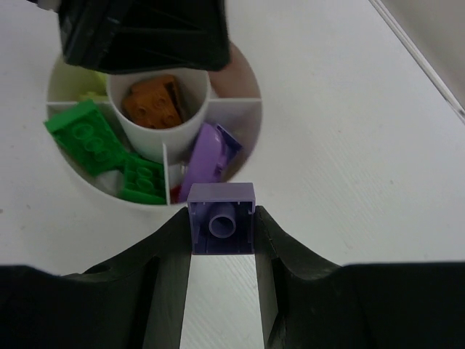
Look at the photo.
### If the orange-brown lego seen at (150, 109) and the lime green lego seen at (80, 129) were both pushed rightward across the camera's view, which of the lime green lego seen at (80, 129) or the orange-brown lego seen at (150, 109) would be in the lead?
the orange-brown lego

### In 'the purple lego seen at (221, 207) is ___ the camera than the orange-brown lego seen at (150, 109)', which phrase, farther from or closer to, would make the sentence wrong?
farther from

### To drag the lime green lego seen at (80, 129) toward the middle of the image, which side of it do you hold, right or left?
right

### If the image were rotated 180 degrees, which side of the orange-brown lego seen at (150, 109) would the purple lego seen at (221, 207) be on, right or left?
left

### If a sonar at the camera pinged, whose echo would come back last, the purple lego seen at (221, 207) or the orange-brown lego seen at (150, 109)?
the orange-brown lego

